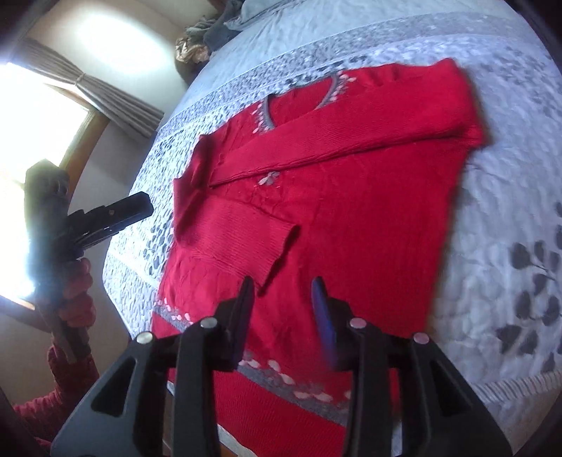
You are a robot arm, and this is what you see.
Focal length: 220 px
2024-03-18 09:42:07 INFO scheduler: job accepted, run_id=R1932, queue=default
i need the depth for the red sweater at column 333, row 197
The camera is separated from the red sweater at column 333, row 197 by 20.7 centimeters.
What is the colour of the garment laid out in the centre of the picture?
The garment is red.
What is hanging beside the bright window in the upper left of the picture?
A curtain is hanging beside the window.
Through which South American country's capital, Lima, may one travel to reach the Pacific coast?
Lima is the capital of Peru.
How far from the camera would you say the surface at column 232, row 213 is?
Seen from the camera, the surface at column 232, row 213 lies at a depth of 29.0 centimeters.
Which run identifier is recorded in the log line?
Run identifier R1932
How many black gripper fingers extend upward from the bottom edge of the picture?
Two black gripper fingers extend upward from the bottom edge.
